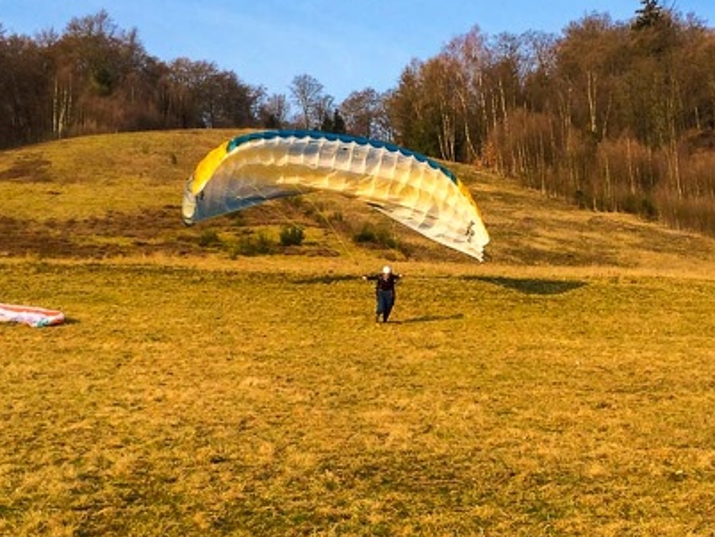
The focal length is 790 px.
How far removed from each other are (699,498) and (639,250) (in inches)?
1686

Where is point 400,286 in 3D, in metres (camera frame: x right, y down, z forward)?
(1.65, 0.70, 29.53)

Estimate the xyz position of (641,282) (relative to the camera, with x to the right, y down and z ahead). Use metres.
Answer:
(11.77, 0.60, 31.91)

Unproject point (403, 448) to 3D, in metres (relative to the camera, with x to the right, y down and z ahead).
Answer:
(0.57, 2.17, 9.41)

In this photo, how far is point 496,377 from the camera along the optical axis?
1463 cm

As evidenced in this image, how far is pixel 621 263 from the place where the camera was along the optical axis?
4349 centimetres

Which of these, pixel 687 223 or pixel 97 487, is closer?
pixel 97 487

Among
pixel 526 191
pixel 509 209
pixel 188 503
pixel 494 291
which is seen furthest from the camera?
pixel 526 191

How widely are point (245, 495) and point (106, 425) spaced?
132 inches

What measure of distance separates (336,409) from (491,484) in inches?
156

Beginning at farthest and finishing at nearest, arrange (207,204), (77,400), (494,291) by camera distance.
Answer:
(494,291)
(207,204)
(77,400)

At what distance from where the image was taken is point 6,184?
5483cm

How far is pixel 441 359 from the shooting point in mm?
16519

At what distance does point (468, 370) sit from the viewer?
15.3 metres

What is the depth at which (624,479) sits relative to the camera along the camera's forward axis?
8.12 m

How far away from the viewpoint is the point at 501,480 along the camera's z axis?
8186mm

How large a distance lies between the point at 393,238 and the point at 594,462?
34.9m

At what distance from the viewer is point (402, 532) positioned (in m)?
6.66

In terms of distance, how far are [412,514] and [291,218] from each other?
42.4 meters

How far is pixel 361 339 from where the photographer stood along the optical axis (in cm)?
1914

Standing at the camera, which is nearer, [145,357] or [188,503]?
[188,503]

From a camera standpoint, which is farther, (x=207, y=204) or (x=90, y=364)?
(x=207, y=204)

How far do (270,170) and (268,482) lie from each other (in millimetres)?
15537
